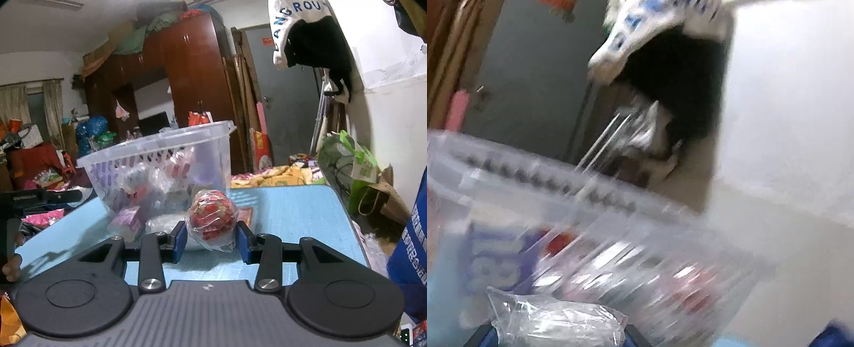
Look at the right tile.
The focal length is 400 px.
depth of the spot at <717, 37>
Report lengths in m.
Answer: Approx. 1.44m
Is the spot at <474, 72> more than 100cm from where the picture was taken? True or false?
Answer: True
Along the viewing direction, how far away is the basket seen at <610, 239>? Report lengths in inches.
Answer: Approx. 8in
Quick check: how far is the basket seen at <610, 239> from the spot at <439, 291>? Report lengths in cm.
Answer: Approx. 10cm
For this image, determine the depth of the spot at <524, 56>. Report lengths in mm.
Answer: Approx. 2458mm
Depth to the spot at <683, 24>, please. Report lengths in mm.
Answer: Approx. 1340mm
